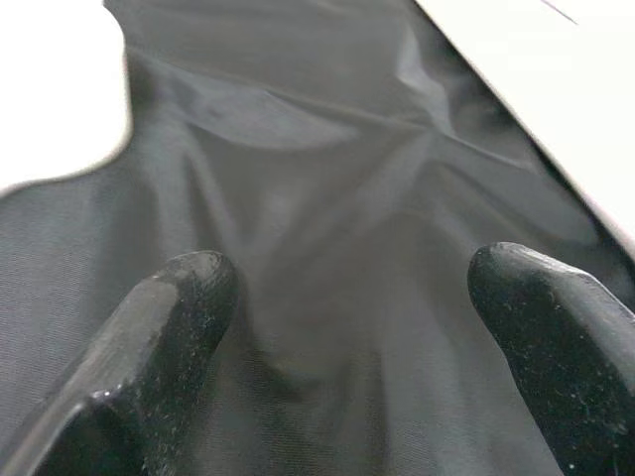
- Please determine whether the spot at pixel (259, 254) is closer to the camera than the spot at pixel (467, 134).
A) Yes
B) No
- A
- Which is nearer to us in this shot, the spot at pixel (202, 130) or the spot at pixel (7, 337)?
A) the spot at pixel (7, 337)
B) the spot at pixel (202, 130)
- A
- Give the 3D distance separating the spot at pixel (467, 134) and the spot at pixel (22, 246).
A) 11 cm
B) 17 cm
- B
